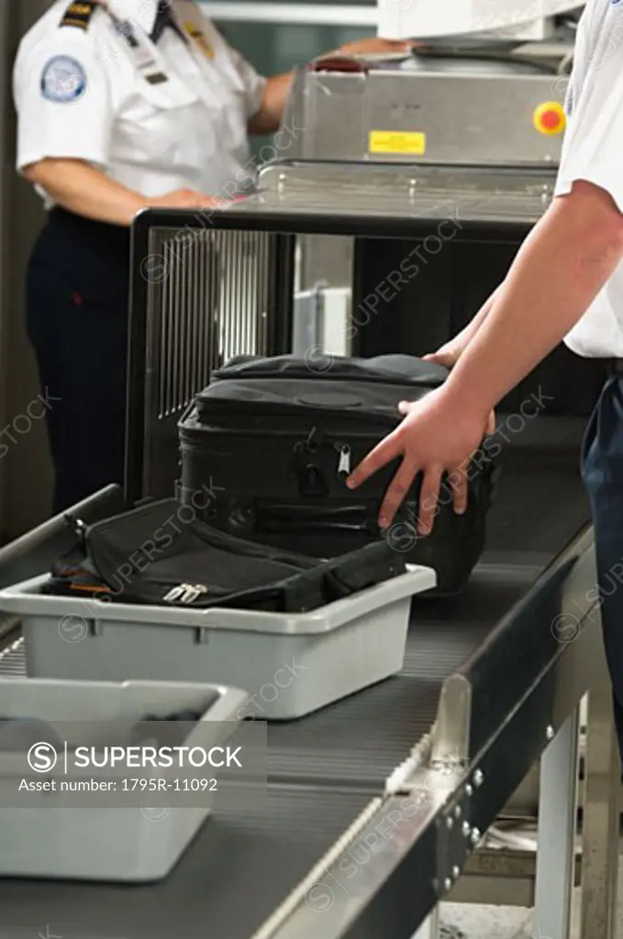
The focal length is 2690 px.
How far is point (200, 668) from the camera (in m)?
2.745
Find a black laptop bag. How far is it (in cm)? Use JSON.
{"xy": [205, 568], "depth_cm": 285.3}
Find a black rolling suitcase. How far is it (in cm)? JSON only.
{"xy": [312, 457], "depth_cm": 310.8}
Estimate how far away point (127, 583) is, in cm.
280.2
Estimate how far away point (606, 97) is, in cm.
268.3
